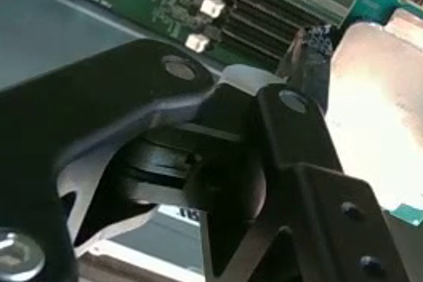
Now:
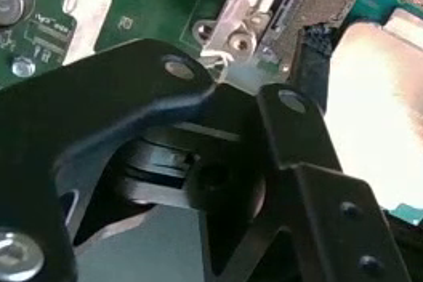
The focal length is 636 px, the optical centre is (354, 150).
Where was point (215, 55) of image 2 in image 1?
out of view
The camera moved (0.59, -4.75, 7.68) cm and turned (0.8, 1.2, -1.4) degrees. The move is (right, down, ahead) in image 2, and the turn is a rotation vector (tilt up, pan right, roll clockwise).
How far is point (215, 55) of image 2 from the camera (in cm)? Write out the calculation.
Same point in image 1: out of view, so can't triangulate
Depth ≈ 21.5 cm
